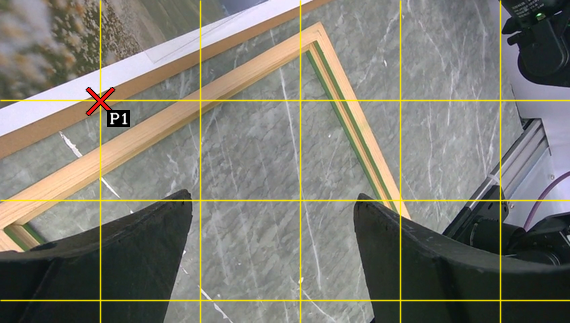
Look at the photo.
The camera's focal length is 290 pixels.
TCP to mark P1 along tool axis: 4 inches
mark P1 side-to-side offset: 6 inches left
